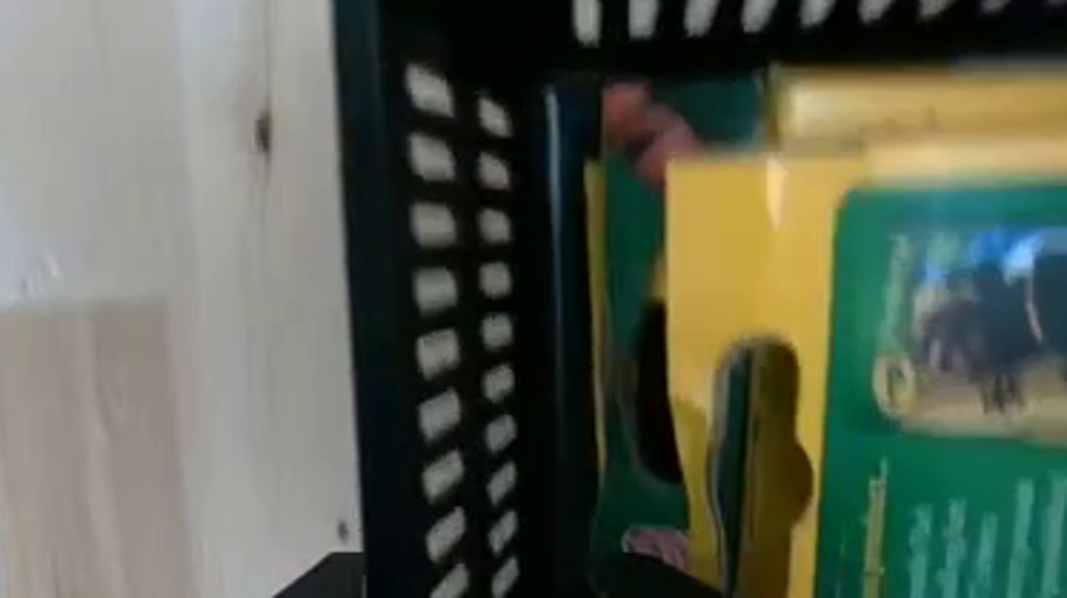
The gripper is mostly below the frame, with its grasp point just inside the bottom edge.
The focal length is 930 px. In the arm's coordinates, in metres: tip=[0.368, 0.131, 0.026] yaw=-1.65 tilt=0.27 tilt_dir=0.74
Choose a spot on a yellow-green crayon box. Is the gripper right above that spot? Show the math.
Yellow-green crayon box: pixel (974, 427)
Spot straight below the gripper: (496, 586)
Offset right in the image ~ 0.048 m
Offset up in the image ~ 0.021 m
Image right, in the arm's axes = (cos(yaw), sin(yaw)) = (cos(-1.65), sin(-1.65)) = (-0.079, -0.997)
Image up, in the arm's axes = (-sin(yaw), cos(yaw)) = (0.997, -0.079)
Move = offset right * image right + offset up * image up = 0.048 * (-0.079, -0.997) + 0.021 * (0.997, -0.079) = (0.017, -0.050) m
Target = tip + move = (0.368, 0.131) + (0.017, -0.050) = (0.385, 0.081) m
Length of the move = sqrt(0.017**2 + (-0.050)**2) = 0.053 m
Lined up (within 0.02 m)? 0.053 >= 0.02, so no
